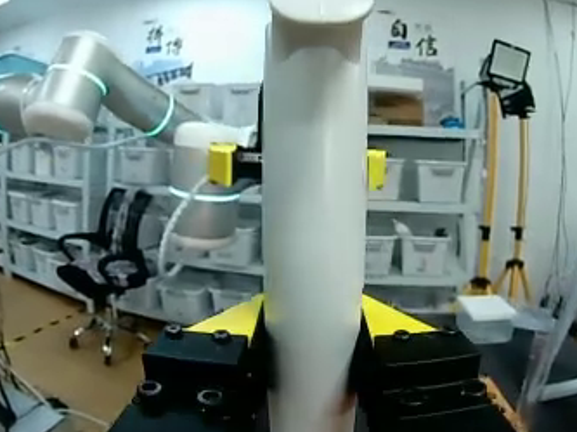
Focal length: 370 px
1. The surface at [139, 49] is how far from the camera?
Close to 2.7 m.
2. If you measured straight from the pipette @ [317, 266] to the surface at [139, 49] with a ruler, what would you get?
I'd say 3.3 m.
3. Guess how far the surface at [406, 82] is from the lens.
Its depth is about 1.9 m.
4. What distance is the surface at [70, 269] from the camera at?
Somewhere near 1.8 m.
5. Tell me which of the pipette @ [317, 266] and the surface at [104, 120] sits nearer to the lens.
It's the pipette @ [317, 266].
